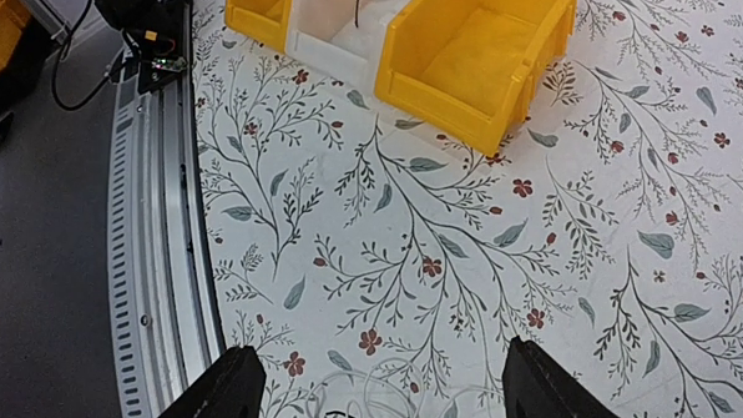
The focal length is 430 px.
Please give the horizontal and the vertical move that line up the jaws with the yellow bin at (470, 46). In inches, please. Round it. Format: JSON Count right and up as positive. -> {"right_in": 4, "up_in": 0}
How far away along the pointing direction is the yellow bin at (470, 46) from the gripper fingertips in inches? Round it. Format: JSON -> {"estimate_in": 14}
